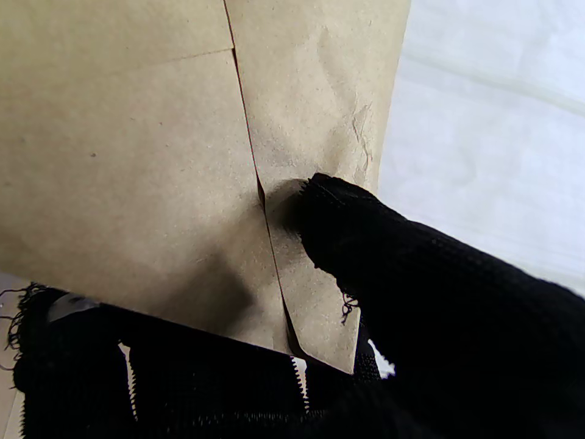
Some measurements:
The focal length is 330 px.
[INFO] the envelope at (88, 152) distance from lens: 6.7 centimetres
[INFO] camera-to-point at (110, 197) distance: 7.1 centimetres
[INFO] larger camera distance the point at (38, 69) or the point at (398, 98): the point at (398, 98)
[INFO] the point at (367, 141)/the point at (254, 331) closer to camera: the point at (254, 331)
